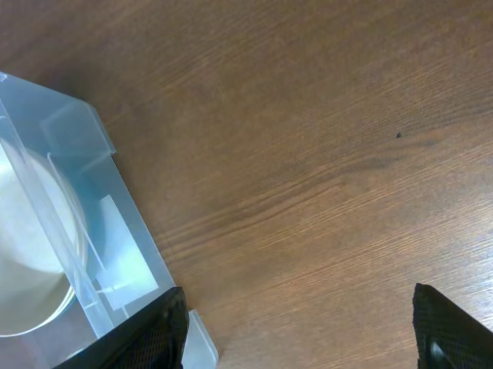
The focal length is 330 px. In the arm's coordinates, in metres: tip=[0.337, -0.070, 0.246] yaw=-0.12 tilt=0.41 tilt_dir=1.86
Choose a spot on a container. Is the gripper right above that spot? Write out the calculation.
Container: pixel (43, 123)
Where the gripper would land: (336, 205)
Offset right in the picture ≈ -0.261 m
Offset up in the picture ≈ 0.078 m
Picture right, in the arm's axes = (cos(yaw), sin(yaw)) = (cos(-0.12), sin(-0.12)) = (0.993, -0.120)
Picture up, in the arm's axes = (-sin(yaw), cos(yaw)) = (0.120, 0.993)
Move = offset right × picture right + offset up × picture up = -0.261 × (0.993, -0.120) + 0.078 × (0.120, 0.993) = (-0.250, 0.109) m
New position = tip + move = (0.337, -0.070) + (-0.250, 0.109) = (0.087, 0.039) m
Length of the move = √((-0.250)² + 0.109²) = 0.273 m
Lined up (within 0.02 m)? 0.273 ≥ 0.02, so no
